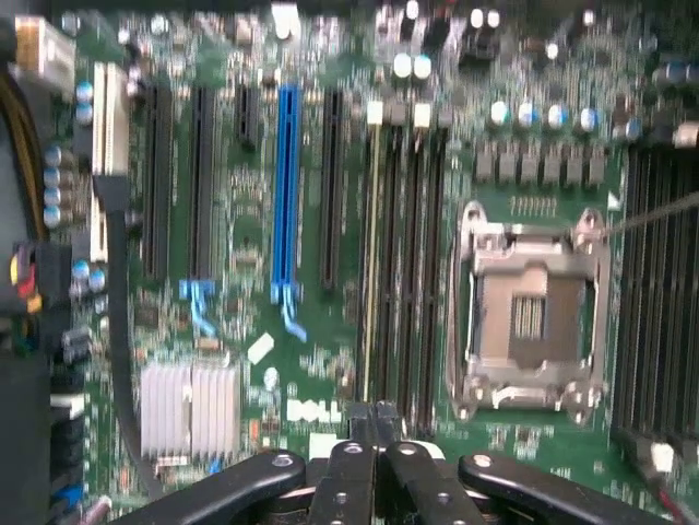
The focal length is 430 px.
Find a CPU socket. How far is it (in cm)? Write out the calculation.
Position in the image: (537, 284)
Edge pixels: (526, 408), (532, 226)
Apparent size = sqrt((532 - 526)^2 + (408 - 226)^2) = 182 px
True size ≈ 8.7 cm
Depth = focal length * true size / apparent size = 430 * 8.7 / 182 = 20.6 cm
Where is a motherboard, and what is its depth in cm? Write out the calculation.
Position in the image: (379, 196)
Edge pixels: (74, 260), (625, 255)
Apparent size = sqrt((625 - 74)^2 + (260 - 255)^2) = 551 px
True size ≈ 26.4 cm
Depth = focal length * true size / apparent size = 430 * 26.4 / 551 = 20.6 cm
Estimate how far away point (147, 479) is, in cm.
20.2
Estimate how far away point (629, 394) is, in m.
0.20
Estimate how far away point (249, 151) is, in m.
0.20
